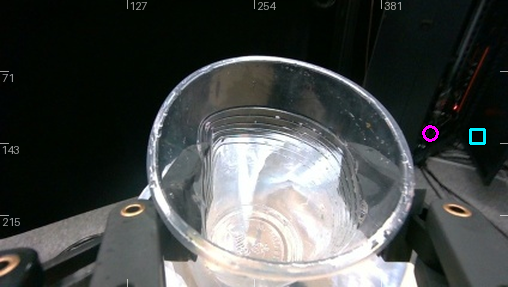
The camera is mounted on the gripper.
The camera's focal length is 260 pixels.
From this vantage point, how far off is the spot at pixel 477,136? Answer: roughly 1.61 meters
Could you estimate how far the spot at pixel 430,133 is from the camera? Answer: roughly 1.76 meters
